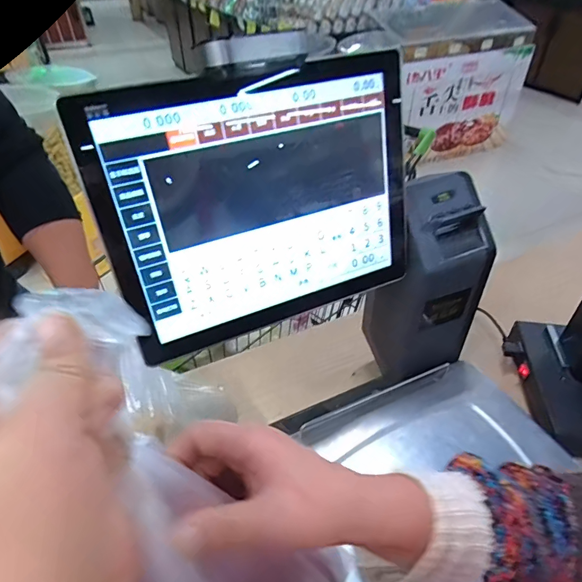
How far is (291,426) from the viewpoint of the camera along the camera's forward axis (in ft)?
2.29

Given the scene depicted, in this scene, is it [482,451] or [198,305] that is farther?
[482,451]

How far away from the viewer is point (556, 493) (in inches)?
11.89

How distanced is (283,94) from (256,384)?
555 millimetres

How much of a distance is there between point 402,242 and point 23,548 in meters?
0.51

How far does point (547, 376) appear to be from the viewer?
734 millimetres

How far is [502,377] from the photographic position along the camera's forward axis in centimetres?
83.0

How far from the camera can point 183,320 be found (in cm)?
46.8

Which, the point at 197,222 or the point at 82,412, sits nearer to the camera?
the point at 82,412

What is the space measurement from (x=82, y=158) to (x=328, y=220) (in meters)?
0.27

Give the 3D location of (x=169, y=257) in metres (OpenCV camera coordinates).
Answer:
(-0.125, -0.034, 0.434)

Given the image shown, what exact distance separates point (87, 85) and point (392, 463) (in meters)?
2.48

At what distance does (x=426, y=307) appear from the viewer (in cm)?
61.7

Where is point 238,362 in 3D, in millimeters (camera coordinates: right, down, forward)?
(-107, 146, 869)

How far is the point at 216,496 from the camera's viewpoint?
0.782ft

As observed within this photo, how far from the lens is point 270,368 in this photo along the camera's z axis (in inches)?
34.22

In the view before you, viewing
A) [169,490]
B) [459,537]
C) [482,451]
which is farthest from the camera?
[482,451]

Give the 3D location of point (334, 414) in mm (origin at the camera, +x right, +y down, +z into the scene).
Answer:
(62, 179, 615)

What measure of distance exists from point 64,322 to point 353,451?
0.50m

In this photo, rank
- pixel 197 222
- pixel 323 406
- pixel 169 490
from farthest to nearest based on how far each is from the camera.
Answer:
pixel 197 222
pixel 323 406
pixel 169 490

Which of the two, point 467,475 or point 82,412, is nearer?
point 82,412

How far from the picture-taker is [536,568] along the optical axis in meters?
0.28

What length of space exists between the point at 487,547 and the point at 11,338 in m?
0.30
